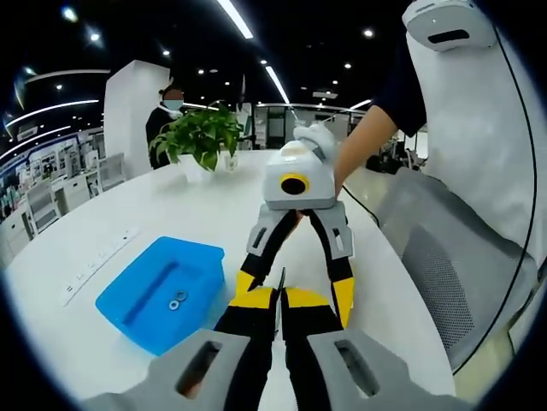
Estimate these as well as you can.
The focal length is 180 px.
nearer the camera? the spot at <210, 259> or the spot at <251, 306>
The spot at <251, 306>

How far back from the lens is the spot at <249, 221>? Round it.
Around 42 cm

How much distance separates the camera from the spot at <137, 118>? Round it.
Around 203 cm

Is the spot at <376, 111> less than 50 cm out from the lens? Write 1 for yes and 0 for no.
1

